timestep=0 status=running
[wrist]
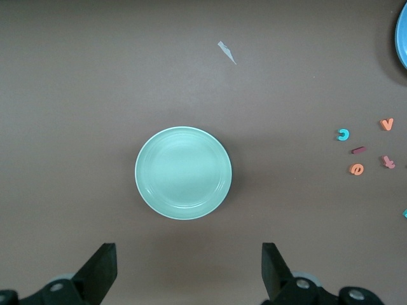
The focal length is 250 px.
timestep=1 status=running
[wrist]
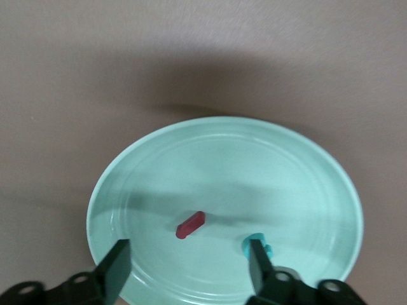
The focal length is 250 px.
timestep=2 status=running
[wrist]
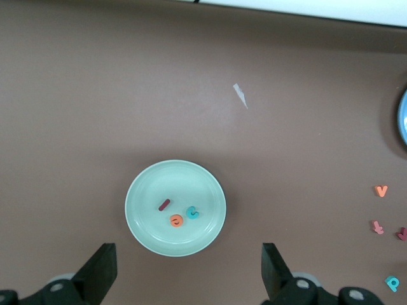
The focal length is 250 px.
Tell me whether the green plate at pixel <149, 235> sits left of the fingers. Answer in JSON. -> {"estimate": true}
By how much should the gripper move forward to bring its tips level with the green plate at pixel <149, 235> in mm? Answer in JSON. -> {"estimate_mm": 325}
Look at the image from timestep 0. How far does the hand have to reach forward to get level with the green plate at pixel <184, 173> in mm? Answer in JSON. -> {"estimate_mm": 360}
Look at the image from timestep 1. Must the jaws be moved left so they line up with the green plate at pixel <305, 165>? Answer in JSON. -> {"estimate": false}
